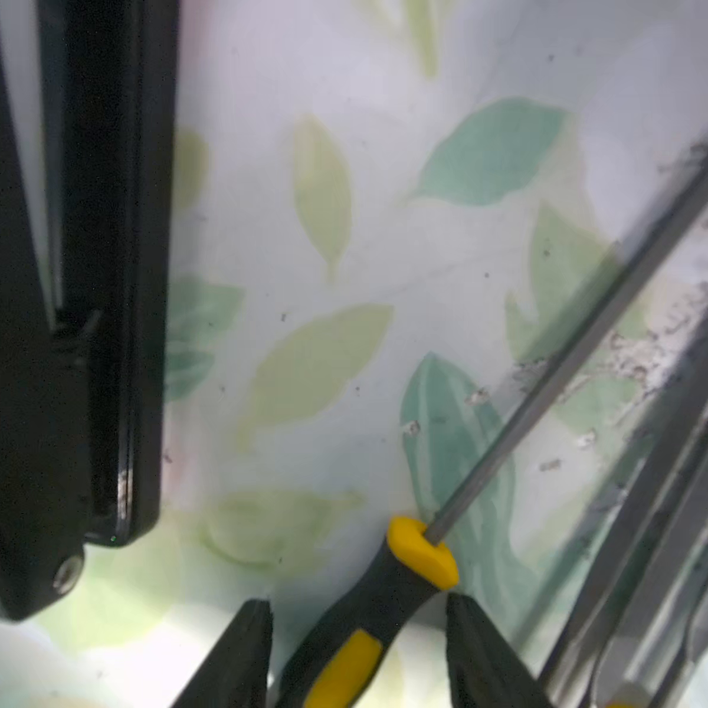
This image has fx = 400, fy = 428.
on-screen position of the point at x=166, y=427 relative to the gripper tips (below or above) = above
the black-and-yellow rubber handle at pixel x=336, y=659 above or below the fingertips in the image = below
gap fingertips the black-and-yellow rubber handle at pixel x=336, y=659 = 1.3 cm
